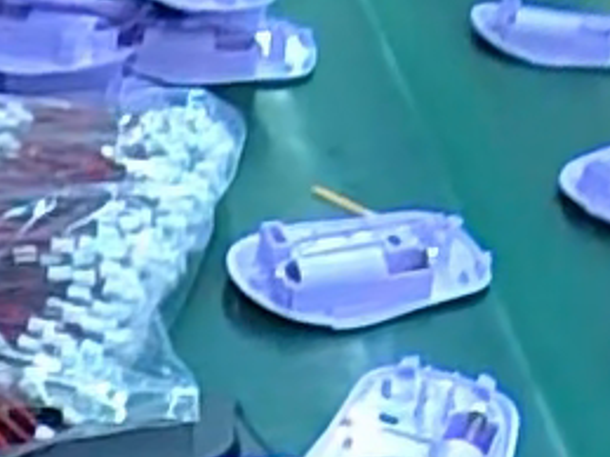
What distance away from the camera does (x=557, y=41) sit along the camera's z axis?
0.650 metres

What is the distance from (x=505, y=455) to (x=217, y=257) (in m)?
0.135

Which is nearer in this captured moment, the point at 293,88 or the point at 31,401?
the point at 31,401

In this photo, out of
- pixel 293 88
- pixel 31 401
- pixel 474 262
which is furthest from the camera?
pixel 293 88

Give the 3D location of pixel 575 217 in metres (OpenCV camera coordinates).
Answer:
(0.111, -0.004, 0.539)

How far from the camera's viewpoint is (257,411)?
0.416 metres

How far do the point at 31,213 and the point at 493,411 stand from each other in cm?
16.1

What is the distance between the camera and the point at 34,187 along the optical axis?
1.464 feet

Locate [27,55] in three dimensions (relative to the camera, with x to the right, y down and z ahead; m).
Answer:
(-0.115, -0.072, 0.546)

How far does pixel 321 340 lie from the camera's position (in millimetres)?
460

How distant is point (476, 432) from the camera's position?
1.309 feet

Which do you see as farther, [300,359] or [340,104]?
[340,104]

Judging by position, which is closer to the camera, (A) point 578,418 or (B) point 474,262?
(A) point 578,418

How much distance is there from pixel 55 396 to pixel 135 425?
0.033 m

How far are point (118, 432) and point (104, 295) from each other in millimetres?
62

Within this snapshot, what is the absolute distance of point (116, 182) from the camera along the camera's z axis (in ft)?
1.469

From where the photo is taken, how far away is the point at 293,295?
0.455 m

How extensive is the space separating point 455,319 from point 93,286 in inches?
5.14

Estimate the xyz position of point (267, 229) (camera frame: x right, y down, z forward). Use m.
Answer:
(-0.014, 0.000, 0.477)

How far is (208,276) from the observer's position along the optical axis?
47.1 centimetres

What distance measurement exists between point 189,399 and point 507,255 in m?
0.173

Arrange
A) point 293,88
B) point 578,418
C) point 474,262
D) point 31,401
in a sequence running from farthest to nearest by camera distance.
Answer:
point 293,88, point 474,262, point 578,418, point 31,401

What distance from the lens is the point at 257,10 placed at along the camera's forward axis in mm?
586
